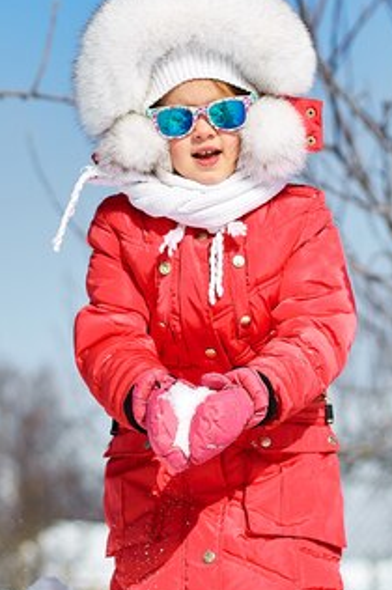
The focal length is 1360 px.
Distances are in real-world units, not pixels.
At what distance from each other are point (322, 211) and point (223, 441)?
2.03ft

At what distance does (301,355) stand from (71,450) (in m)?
23.0

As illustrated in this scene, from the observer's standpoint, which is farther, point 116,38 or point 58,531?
point 58,531

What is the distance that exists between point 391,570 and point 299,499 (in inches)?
471

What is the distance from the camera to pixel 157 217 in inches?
108

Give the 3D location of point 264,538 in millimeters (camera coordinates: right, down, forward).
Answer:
(128, 459, 2600)

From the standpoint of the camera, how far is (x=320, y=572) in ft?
8.63

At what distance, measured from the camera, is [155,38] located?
107 inches

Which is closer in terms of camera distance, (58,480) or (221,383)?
(221,383)

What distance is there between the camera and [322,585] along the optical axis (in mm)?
2621

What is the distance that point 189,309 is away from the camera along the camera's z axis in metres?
2.64

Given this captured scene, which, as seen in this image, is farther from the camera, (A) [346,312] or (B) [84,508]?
(B) [84,508]

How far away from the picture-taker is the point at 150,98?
9.02 feet

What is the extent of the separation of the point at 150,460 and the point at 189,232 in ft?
1.49

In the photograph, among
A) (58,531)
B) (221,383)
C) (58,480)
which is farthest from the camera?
(58,480)

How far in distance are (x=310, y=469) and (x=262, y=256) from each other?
0.42 meters

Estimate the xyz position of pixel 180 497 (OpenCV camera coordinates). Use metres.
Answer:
(-0.03, 0.39, 2.66)

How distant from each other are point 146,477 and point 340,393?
1001cm

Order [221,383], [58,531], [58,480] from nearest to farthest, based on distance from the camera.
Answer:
[221,383]
[58,531]
[58,480]

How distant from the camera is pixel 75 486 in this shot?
989 inches

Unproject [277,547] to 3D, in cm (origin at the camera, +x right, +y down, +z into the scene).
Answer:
(15, 48, 260)

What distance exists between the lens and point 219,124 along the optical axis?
2.66 metres

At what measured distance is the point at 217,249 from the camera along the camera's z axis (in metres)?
2.66
